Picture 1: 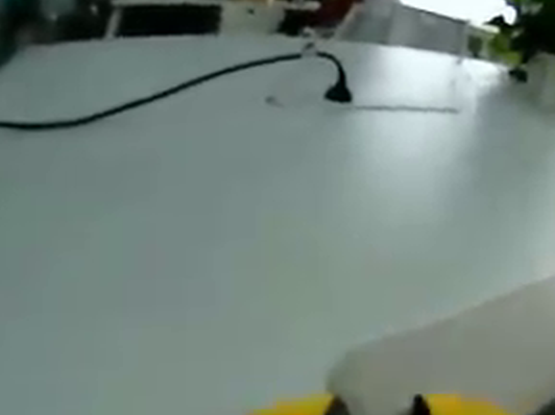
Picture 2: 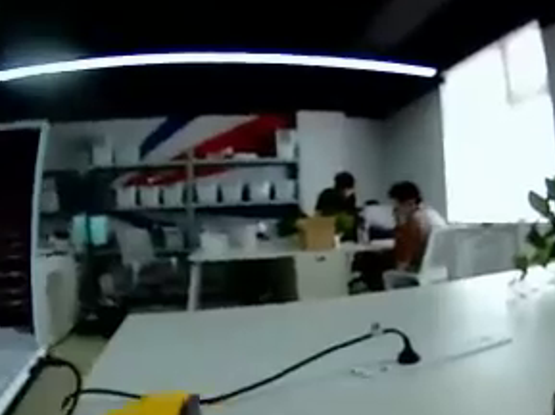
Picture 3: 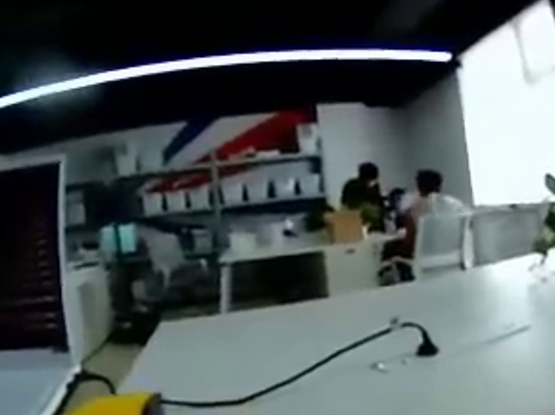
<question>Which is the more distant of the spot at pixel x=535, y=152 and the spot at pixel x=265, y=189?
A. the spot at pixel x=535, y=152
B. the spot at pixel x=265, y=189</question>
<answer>B</answer>
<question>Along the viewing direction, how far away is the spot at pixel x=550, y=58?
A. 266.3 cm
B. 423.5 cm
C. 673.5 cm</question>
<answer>A</answer>
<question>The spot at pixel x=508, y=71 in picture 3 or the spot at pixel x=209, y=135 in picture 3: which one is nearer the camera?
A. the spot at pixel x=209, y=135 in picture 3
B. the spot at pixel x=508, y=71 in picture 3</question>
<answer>B</answer>
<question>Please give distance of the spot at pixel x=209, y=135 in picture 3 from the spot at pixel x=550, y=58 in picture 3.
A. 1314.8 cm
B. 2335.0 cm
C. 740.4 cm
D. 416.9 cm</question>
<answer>D</answer>
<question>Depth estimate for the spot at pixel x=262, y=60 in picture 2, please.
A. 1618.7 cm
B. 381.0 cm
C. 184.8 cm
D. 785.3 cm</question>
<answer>B</answer>
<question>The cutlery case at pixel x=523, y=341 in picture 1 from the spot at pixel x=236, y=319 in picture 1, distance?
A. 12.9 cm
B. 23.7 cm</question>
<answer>A</answer>
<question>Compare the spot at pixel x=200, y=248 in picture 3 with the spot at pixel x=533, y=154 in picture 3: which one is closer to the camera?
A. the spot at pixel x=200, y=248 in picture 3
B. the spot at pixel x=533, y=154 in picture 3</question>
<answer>B</answer>
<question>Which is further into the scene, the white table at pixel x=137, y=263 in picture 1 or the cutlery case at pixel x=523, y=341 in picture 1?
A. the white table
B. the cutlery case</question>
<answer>A</answer>
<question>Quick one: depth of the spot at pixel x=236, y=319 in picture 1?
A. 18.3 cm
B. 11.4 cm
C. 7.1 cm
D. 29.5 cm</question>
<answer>A</answer>
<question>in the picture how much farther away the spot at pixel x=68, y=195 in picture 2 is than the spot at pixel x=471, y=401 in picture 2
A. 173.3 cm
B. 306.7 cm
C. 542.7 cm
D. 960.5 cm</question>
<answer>B</answer>
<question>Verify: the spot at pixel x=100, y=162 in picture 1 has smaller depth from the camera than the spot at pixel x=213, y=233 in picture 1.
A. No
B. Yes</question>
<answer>A</answer>
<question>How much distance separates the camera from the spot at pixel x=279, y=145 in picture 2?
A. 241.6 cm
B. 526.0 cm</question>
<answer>B</answer>
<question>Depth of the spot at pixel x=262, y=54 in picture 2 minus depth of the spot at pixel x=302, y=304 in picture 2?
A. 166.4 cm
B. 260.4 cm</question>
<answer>B</answer>
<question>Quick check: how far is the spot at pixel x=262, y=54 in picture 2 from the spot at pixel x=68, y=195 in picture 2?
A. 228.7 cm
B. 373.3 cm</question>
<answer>A</answer>
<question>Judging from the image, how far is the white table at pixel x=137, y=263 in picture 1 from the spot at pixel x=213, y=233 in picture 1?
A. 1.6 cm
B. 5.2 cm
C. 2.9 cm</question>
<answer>B</answer>
